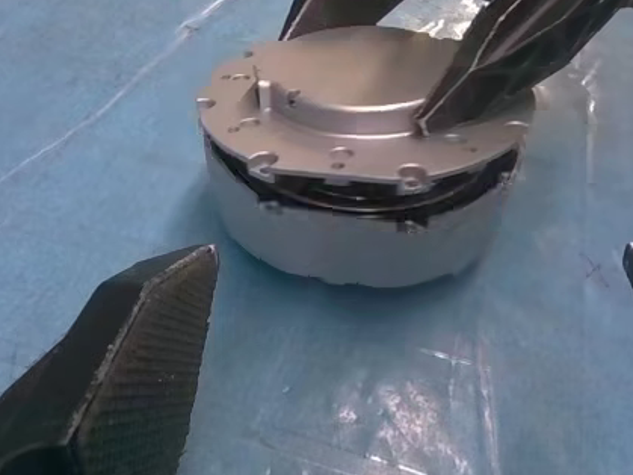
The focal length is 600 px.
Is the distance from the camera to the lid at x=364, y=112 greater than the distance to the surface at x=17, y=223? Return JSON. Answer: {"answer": false}
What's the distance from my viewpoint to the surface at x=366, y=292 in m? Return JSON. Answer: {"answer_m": 0.174}
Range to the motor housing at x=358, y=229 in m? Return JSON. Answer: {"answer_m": 0.140}
